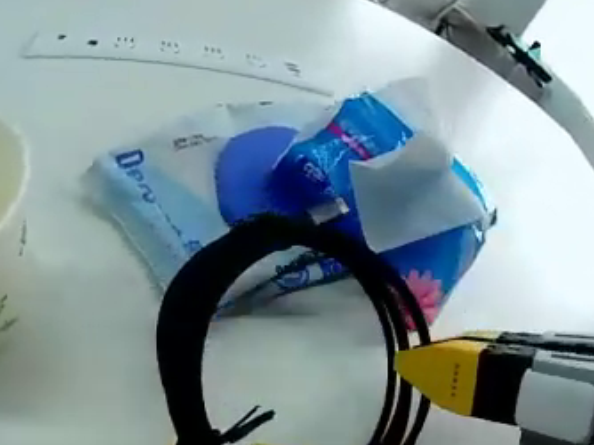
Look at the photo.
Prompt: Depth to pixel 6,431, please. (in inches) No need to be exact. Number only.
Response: 4

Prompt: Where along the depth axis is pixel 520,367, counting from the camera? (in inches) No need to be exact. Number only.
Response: 4

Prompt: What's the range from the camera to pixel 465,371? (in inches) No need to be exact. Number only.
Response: 5

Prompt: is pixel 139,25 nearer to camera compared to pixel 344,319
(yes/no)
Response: No.

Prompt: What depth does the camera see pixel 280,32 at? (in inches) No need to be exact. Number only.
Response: 15

